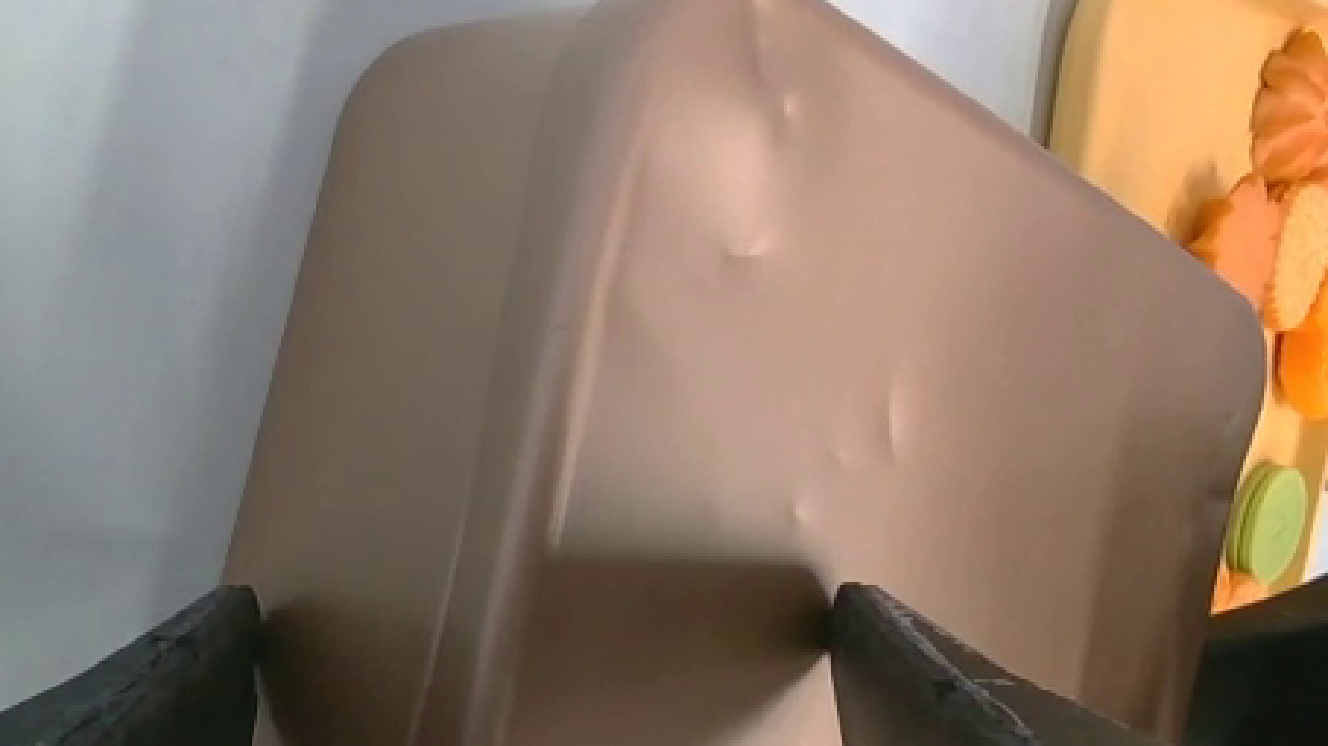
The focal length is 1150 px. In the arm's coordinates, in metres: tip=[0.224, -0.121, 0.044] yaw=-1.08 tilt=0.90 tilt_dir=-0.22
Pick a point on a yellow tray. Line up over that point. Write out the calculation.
Yellow tray: pixel (1177, 21)
Where the gripper would land: (545, 613)
Offset right in the picture ≈ 0.239 m
Offset up in the picture ≈ 0.097 m
Picture right, in the arm's axes = (cos(yaw), sin(yaw)) = (cos(-1.08), sin(-1.08)) = (0.471, -0.882)
Picture up, in the arm's axes = (-sin(yaw), cos(yaw)) = (0.882, 0.471)
Move = offset right · picture right + offset up · picture up = 0.239 · (0.471, -0.882) + 0.097 · (0.882, 0.471) = (0.198, -0.165) m
New position = tip + move = (0.224, -0.121) + (0.198, -0.165) = (0.422, -0.286) m
Distance to move = √(0.198² + (-0.165)²) = 0.258 m
Lined up to begin with (within 0.02 m)? 0.258 ≥ 0.02, so no
